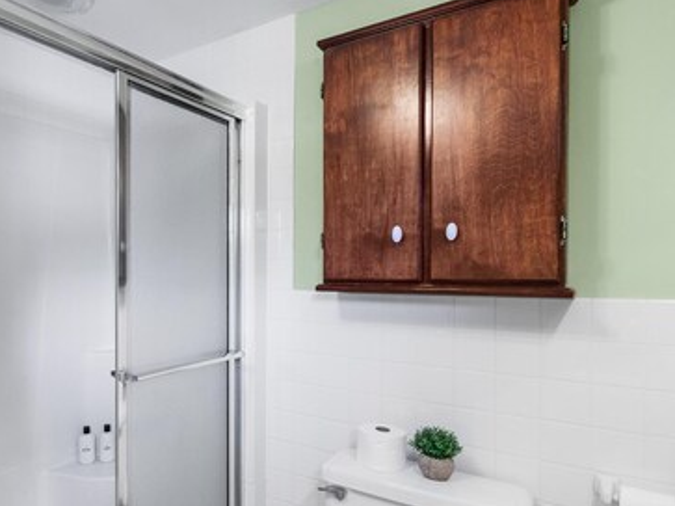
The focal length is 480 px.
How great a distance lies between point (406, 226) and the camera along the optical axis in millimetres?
1394

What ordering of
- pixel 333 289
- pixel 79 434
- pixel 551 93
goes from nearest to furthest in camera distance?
1. pixel 551 93
2. pixel 333 289
3. pixel 79 434

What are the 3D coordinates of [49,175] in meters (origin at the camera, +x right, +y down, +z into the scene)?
(-1.13, -0.30, 1.73)

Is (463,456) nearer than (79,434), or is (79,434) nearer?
(463,456)

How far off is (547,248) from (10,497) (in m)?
1.99

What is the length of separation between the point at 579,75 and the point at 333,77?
642 mm

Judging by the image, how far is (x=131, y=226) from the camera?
4.36 feet

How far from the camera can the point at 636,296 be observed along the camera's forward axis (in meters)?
1.31

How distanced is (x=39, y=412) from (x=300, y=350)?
1.09 m

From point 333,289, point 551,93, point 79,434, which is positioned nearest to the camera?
point 551,93

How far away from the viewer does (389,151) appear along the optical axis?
4.66 ft

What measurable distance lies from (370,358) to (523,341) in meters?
0.44

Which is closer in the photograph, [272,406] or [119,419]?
[119,419]

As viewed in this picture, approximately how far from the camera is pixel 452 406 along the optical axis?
1470mm

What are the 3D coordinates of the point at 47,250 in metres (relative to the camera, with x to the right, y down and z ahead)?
(-1.15, -0.01, 1.74)

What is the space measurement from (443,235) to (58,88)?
142cm

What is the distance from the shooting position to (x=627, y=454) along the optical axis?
4.25ft

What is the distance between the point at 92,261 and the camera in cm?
178

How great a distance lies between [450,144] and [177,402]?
113cm

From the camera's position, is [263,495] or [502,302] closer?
[502,302]

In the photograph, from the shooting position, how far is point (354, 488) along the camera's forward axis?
1.34m

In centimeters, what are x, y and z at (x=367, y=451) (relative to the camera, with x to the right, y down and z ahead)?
(7, 57, 138)

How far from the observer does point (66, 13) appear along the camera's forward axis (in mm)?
1605
